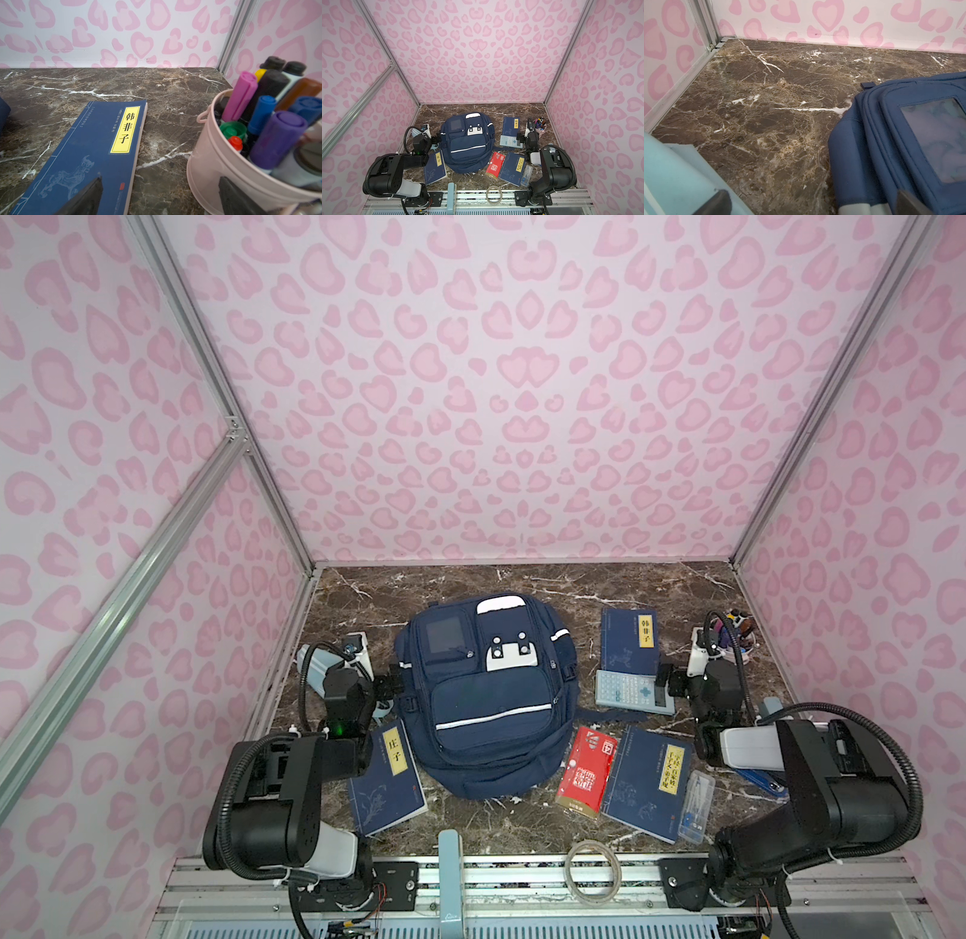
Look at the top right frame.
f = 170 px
In the pointing direction, the distance still to close between the jaws and the light-blue pouch at x=658, y=181 is 3 cm.
To bring the tool in line with the light-blue pouch at x=658, y=181, nudge it left.
